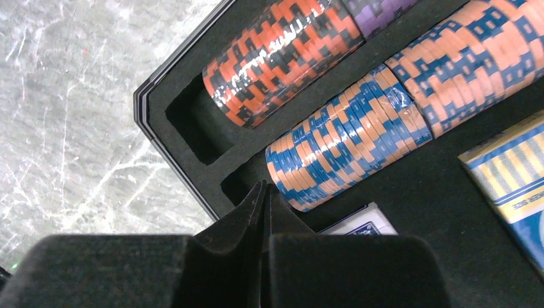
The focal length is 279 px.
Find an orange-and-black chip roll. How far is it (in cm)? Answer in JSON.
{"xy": [282, 57], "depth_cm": 11.5}
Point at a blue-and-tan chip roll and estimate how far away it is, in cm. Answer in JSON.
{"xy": [346, 134], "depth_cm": 11.6}
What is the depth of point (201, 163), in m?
0.158
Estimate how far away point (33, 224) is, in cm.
29.3
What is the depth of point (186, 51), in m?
0.141
